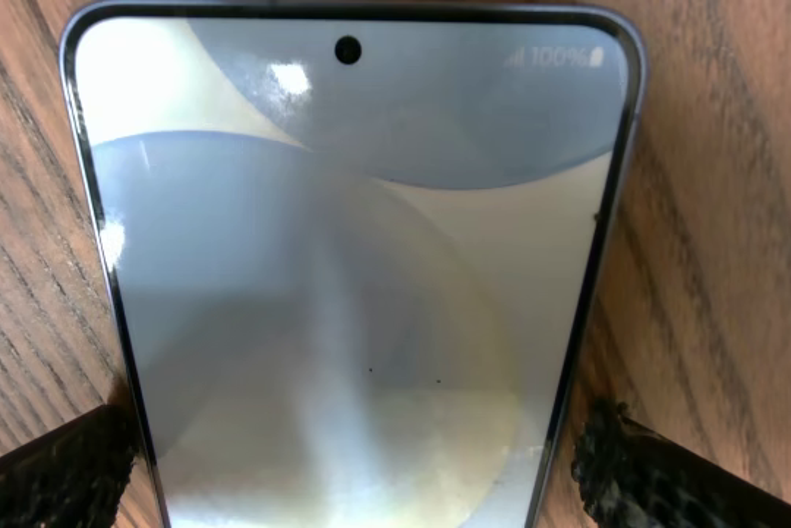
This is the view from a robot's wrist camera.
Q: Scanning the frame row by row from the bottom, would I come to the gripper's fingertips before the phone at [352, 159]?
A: yes
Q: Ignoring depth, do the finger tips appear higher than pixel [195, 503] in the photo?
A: yes
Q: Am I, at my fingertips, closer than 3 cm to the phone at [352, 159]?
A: no
